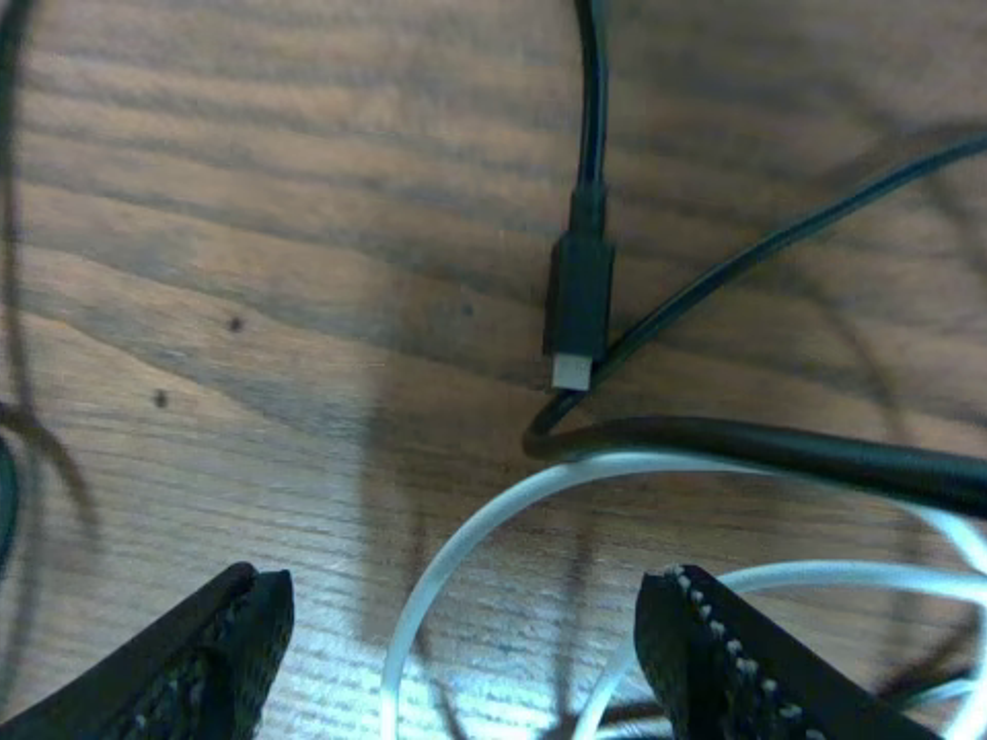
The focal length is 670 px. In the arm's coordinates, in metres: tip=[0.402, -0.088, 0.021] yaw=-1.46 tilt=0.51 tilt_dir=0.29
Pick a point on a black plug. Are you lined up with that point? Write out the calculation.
Black plug: at (576, 311)
Spot straight below the gripper: (477, 556)
Offset right in the picture ≈ 0.018 m
Offset up in the picture ≈ 0.045 m
Picture right, in the arm's axes = (cos(yaw), sin(yaw)) = (cos(-1.46), sin(-1.46)) = (0.111, -0.994)
Picture up, in the arm's axes = (-sin(yaw), cos(yaw)) = (0.994, 0.111)
Move = offset right × picture right + offset up × picture up = 0.018 × (0.111, -0.994) + 0.045 × (0.994, 0.111) = (0.047, -0.013) m
Target = tip + move = (0.402, -0.088) + (0.047, -0.013) = (0.449, -0.101) m
Length of the move = √(0.047² + (-0.013)²) = 0.049 m
Lined up (within 0.02 m)? 0.049 ≥ 0.02, so no
